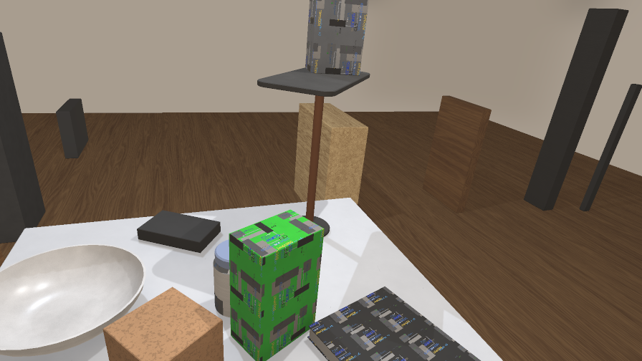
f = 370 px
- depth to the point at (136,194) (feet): 9
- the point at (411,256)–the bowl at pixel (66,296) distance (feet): 6
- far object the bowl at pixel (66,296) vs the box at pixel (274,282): bowl
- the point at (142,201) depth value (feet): 8
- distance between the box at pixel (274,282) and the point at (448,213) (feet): 8
